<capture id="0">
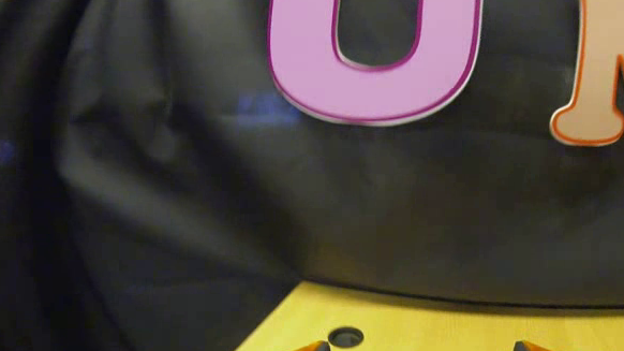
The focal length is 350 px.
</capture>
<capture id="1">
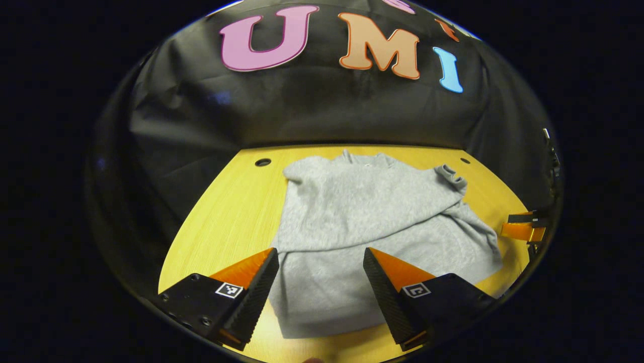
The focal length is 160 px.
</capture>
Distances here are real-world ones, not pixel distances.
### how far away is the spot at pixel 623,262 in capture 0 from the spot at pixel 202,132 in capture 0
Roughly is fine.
That's roughly 662 millimeters.

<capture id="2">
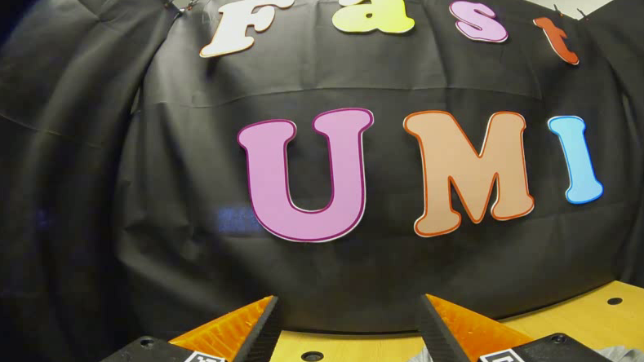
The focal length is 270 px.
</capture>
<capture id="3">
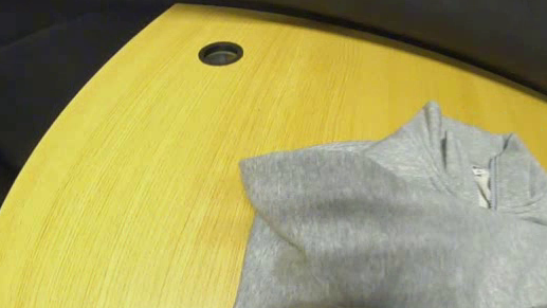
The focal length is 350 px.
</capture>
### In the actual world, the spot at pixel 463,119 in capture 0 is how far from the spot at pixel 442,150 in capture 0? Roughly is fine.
Roughly 50 millimeters in a straight line.

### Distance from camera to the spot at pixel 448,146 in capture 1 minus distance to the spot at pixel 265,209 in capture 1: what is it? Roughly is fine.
Approximately 266 millimeters.

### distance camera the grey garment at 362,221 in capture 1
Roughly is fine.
Somewhere near 243 millimeters.

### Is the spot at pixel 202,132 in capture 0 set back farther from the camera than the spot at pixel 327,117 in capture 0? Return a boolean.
true

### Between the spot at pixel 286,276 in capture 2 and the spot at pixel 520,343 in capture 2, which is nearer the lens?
That would be the spot at pixel 520,343 in capture 2.

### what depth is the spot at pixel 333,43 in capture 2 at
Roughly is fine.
Around 616 millimeters.

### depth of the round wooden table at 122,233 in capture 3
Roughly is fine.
About 250 millimeters.

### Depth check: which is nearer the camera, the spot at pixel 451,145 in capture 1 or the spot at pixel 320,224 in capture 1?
Going with the spot at pixel 320,224 in capture 1.

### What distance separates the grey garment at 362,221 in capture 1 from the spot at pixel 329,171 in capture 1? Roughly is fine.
I'd say 121 millimeters.

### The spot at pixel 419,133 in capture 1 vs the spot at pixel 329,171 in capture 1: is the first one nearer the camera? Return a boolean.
false

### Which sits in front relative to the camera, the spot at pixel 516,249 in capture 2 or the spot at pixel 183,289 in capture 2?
The spot at pixel 516,249 in capture 2 is nearer the lens.

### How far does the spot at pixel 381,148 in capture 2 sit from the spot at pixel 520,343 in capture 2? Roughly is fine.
Looks like 531 millimeters.

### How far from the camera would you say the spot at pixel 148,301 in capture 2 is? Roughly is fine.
That's 548 millimeters.

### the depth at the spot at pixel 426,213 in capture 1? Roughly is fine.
It's about 241 millimeters away.

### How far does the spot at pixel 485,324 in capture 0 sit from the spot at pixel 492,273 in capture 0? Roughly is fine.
roughly 102 millimeters

